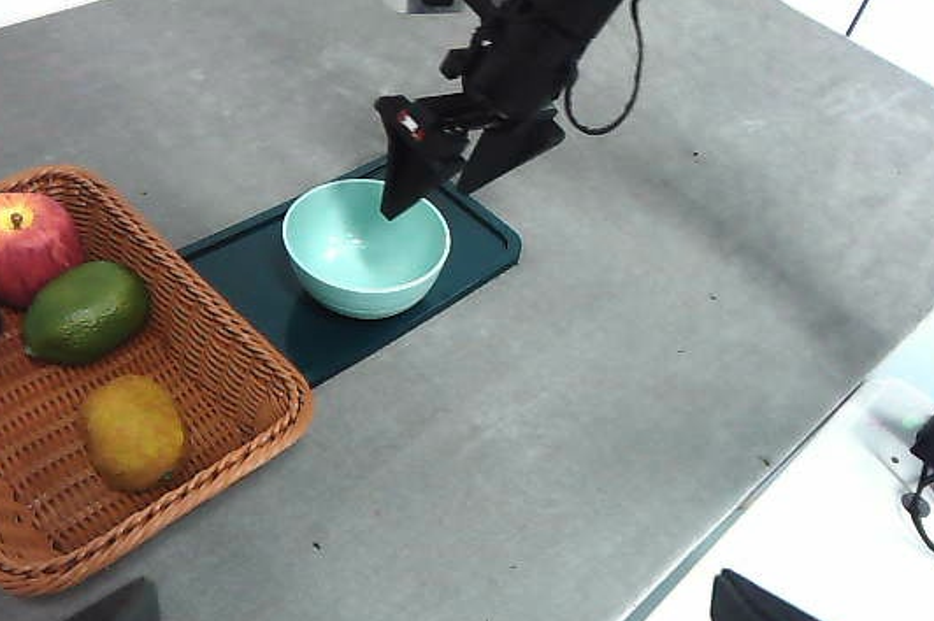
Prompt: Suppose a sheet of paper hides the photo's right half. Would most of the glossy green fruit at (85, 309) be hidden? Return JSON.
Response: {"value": "no"}

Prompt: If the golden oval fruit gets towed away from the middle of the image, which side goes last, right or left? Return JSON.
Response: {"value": "right"}

